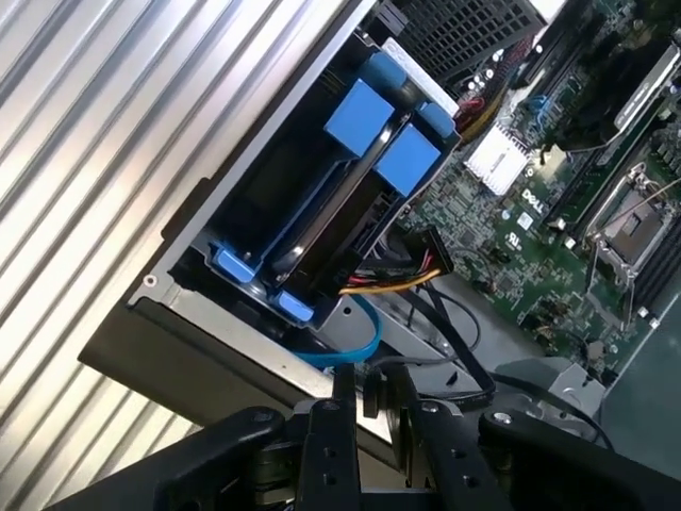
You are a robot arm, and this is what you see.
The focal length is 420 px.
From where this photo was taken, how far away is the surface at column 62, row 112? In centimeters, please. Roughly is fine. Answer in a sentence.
The z-distance from the camera to the surface at column 62, row 112 is 29 cm.
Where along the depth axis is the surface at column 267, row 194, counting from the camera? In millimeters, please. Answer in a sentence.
Looking through the camera, the surface at column 267, row 194 is about 324 mm away.
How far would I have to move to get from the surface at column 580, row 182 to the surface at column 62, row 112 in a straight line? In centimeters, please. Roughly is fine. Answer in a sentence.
Taking depth into account, the surface at column 580, row 182 and the surface at column 62, row 112 are 41 cm apart.
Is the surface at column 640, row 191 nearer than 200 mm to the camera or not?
no
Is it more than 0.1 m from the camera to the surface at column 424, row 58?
yes
